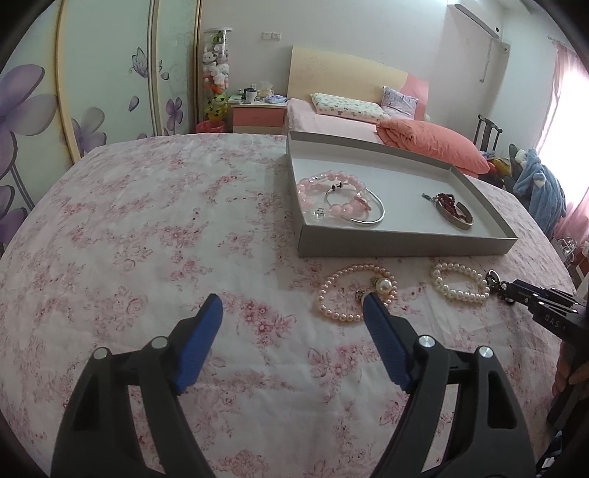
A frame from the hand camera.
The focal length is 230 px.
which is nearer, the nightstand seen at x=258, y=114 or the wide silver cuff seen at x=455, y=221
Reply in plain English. The wide silver cuff sits closer.
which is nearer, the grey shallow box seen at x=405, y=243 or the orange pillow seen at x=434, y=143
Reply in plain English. The grey shallow box sits closer.
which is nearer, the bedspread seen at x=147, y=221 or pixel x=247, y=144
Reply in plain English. The bedspread seen at x=147, y=221 sits closer.
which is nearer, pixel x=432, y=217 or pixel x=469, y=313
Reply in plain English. Pixel x=469, y=313 sits closer.
